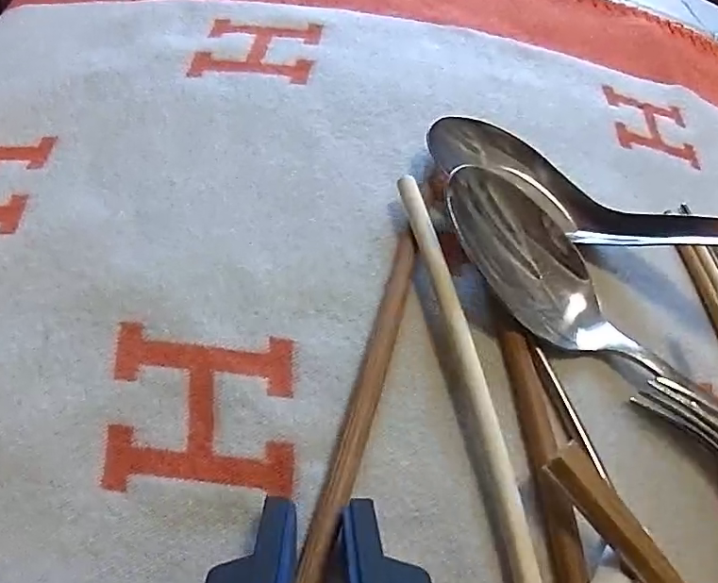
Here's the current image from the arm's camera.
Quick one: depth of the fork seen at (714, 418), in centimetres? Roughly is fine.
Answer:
approximately 15 centimetres
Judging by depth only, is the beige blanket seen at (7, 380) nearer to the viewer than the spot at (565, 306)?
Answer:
yes
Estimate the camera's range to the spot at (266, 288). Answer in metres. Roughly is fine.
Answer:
approximately 0.16 metres
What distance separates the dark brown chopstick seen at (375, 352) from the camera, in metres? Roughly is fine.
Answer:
approximately 0.15 metres
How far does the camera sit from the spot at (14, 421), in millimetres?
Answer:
approximately 125 millimetres
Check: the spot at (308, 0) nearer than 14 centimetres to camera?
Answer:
no
